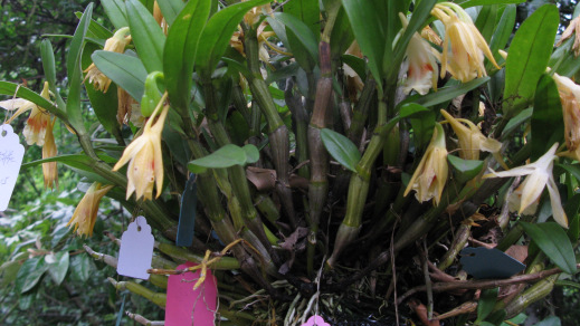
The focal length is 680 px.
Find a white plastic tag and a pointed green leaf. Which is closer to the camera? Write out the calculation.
White plastic tag: at (135, 250), depth: about 60.9 cm
Pointed green leaf: at (184, 49), depth: about 49.4 cm
Depths: 49.4 < 60.9
Closer to the camera: pointed green leaf
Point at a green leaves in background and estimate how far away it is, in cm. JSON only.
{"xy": [529, 57], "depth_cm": 55.2}
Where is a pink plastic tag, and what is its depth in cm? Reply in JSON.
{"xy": [190, 303], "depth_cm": 62.9}
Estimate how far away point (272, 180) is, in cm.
60.0
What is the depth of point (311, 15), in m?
0.620
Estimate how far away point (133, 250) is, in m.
0.609
